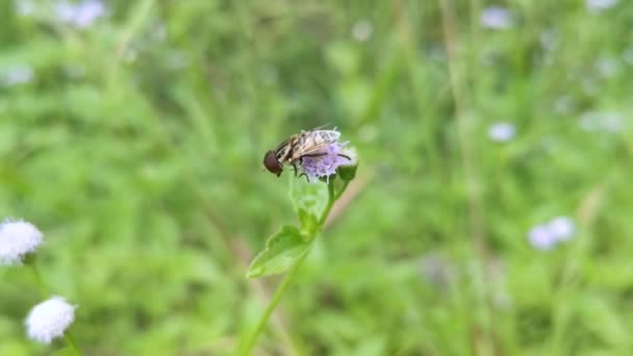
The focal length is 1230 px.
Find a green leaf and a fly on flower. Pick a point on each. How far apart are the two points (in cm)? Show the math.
Green leaf: pixel (279, 253), depth ≈ 15.8 cm
Fly on flower: pixel (305, 151), depth ≈ 15.4 cm
Gap in the image plane ≈ 1.3 cm
Depth gap = 15.8 - 15.4 = 0.4 cm
Straight-line distance = sqrt(gap in the image plane^2 + depth gap^2) = sqrt(1.3^2 + 0.4^2) = 1.4 cm
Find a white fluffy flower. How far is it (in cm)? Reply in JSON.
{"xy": [49, 320], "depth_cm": 16.5}
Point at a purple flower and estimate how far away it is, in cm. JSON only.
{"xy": [327, 161], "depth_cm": 15.4}
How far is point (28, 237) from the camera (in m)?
0.170
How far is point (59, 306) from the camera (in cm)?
16.6
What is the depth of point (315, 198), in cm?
16.4
